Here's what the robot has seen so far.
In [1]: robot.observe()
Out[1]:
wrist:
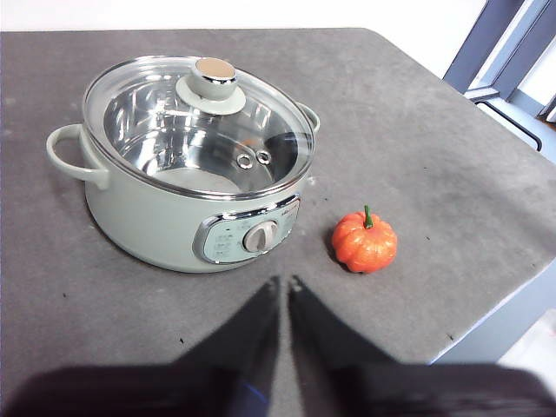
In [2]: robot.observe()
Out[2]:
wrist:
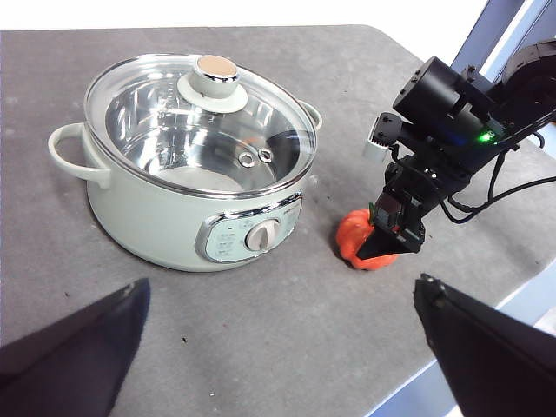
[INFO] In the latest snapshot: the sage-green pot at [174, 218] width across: 24 cm
